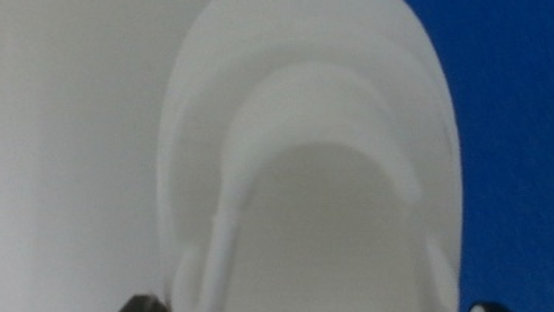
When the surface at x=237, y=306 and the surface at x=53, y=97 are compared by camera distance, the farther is the surface at x=53, y=97.
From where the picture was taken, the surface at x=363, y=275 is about 126 mm away.
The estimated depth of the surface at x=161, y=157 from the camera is 180 mm.
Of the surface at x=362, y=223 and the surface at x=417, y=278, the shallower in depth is the surface at x=362, y=223.
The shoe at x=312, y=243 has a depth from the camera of 127 mm.
